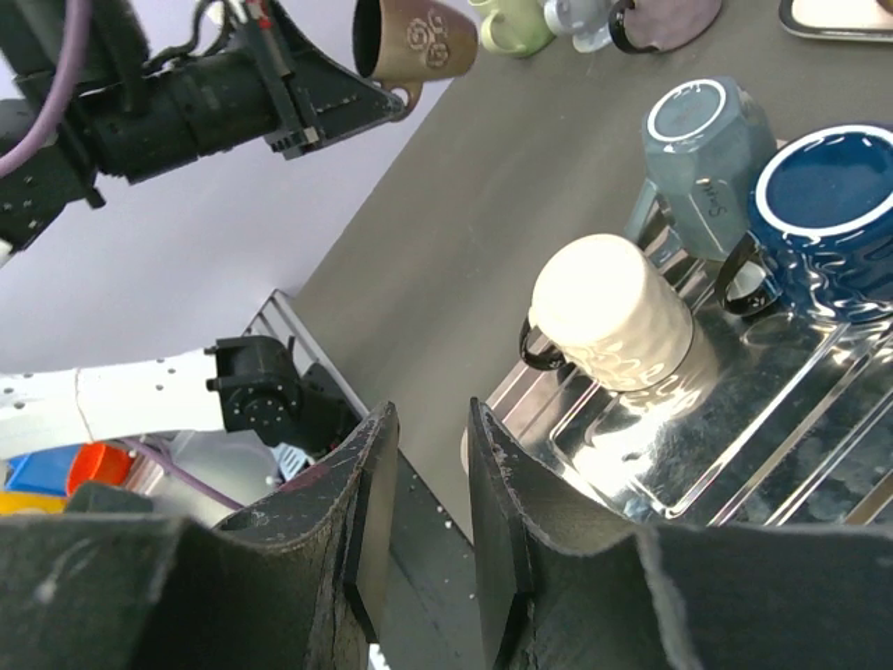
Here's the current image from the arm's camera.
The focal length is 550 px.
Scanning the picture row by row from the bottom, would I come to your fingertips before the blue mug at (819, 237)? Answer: Yes
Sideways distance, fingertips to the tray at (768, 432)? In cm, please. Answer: Right: 20.4 centimetres
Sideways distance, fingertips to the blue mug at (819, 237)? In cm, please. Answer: Right: 19.8 centimetres
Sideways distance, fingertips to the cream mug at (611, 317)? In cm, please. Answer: Right: 10.7 centimetres
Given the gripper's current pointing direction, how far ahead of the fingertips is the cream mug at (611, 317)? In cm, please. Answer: 14.8 centimetres
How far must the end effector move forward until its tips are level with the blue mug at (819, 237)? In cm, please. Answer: 13.9 centimetres
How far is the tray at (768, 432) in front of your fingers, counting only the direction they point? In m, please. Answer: 0.091 metres
